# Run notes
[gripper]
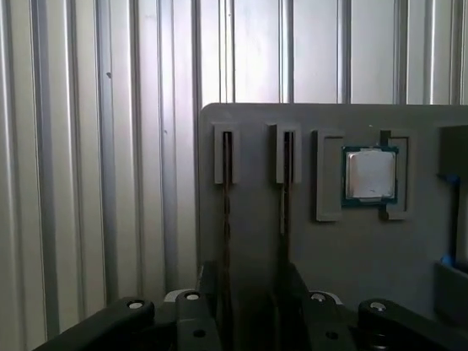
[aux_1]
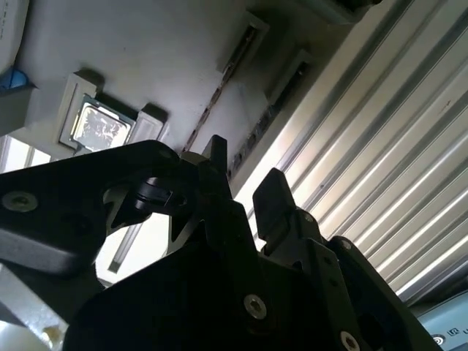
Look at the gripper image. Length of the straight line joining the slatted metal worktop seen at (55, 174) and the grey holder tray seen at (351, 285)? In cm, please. 20.8 cm
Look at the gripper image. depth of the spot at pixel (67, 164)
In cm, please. 21.1 cm
